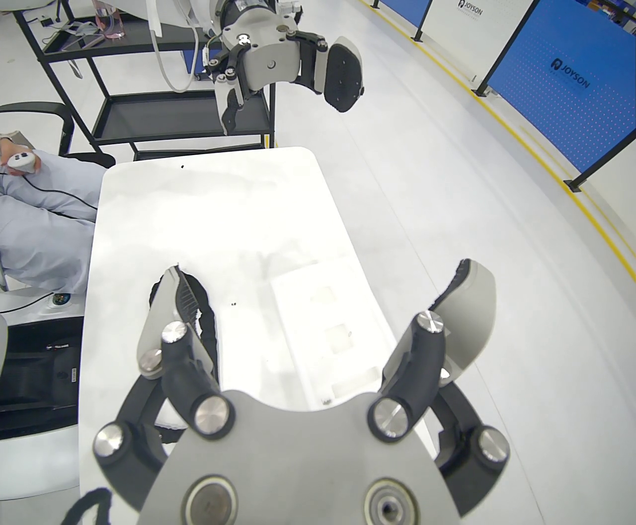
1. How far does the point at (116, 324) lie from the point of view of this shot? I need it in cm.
About 45.1 cm.
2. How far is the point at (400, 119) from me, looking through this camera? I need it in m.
About 2.075 m.
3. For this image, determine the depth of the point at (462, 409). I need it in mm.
About 75 mm.
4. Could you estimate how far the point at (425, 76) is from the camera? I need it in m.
About 2.628 m.
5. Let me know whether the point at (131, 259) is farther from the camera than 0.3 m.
Yes.
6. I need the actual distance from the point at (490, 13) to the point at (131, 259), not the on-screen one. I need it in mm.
About 3855 mm.
